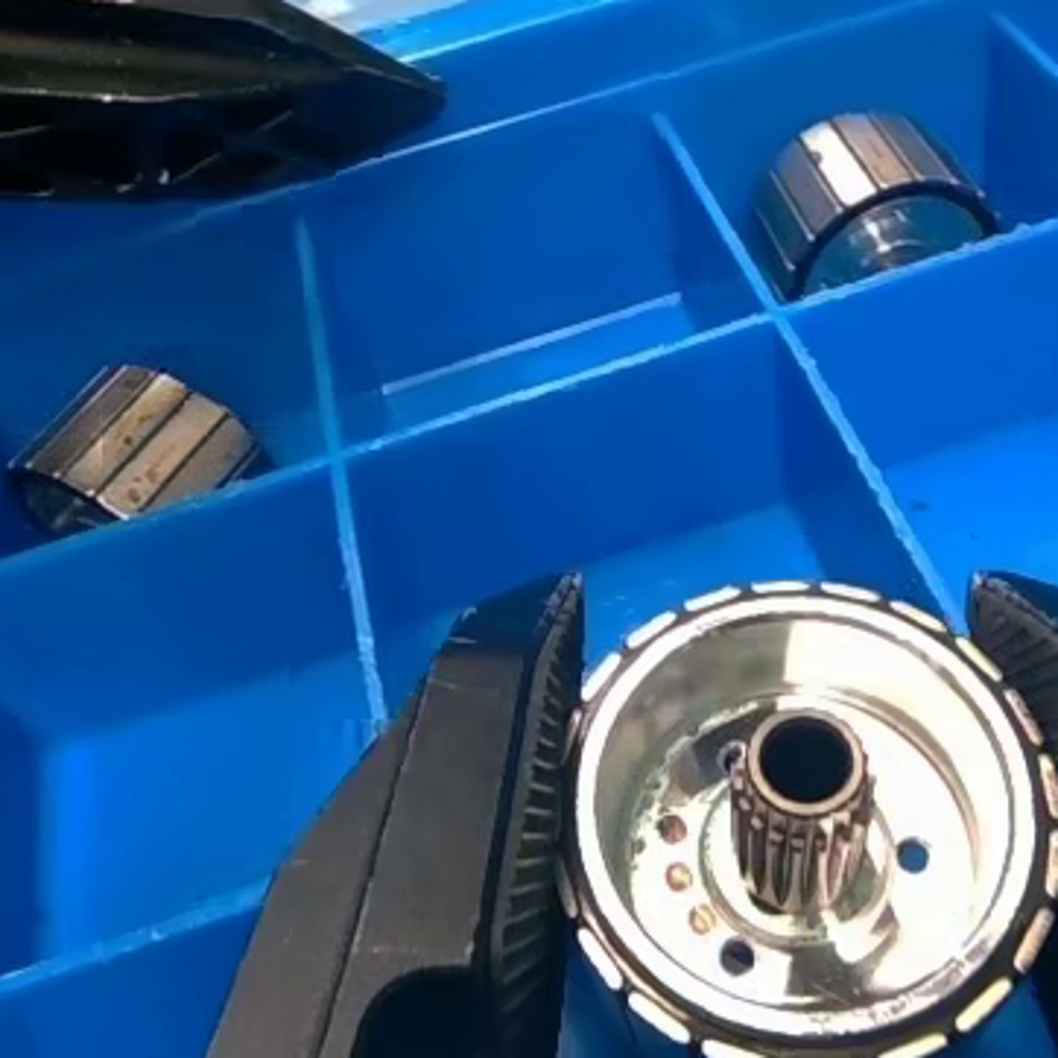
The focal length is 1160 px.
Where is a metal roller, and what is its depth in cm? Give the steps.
Location: (141, 442)
Edge pixels: (12, 484), (220, 406)
Span in the image = sqrt((220 - 12)**2 + (484 - 406)**2) = 222 px
Actual span ~ 2.8 cm
Distance from the camera = focal length * actual span / span in the image = 1160 * 2.8 / 222 = 14.6 cm
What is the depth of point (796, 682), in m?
0.089
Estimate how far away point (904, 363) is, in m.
0.155
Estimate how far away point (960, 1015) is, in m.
0.072
